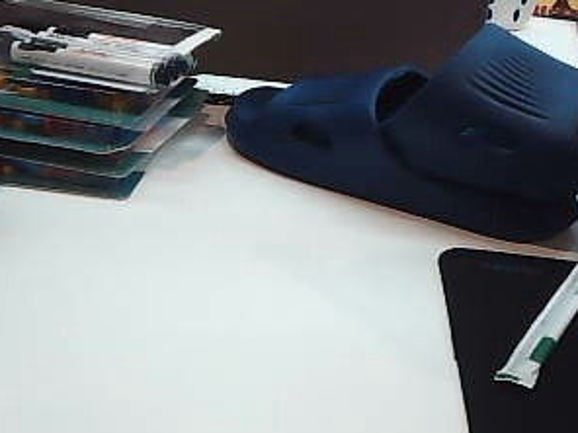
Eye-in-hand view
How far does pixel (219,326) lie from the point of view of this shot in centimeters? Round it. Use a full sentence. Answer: Pixel (219,326) lies at roughly 45cm from the camera.
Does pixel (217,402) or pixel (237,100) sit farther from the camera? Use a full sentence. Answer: As for pixel (217,402) and pixel (237,100), the farther away is pixel (237,100).
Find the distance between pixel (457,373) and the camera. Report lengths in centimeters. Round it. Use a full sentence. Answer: The range from the camera to pixel (457,373) is 43cm.
